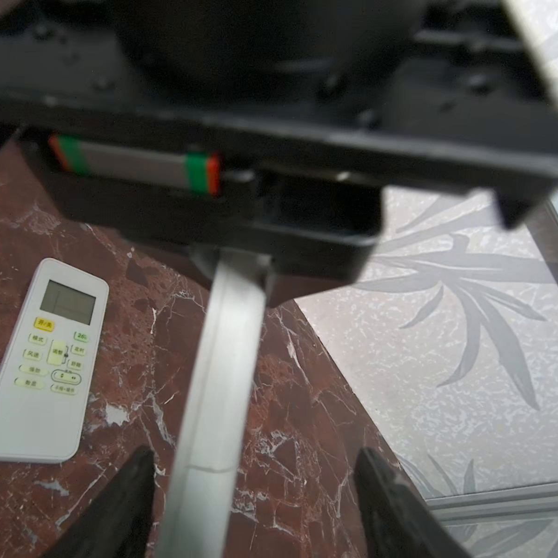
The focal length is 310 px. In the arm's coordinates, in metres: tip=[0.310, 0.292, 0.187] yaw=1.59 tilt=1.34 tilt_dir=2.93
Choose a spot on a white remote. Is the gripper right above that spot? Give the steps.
White remote: at (31, 421)
Where the gripper would land: (34, 538)
Offset right in the image: about -0.030 m
Offset up in the image: about 0.050 m
Image right, in the arm's axes = (cos(yaw), sin(yaw)) = (cos(1.59), sin(1.59)) = (-0.019, 1.000)
Image up, in the arm's axes = (-sin(yaw), cos(yaw)) = (-1.000, -0.019)
Move = offset right * image right + offset up * image up = -0.030 * (-0.019, 1.000) + 0.050 * (-1.000, -0.019) = (-0.049, -0.031) m
Target = tip + move = (0.310, 0.292) + (-0.049, -0.031) = (0.261, 0.261) m
Length of the move = sqrt((-0.049)^2 + (-0.031)^2) = 0.058 m
Lined up (within 0.02 m)? 0.058 >= 0.02, so no
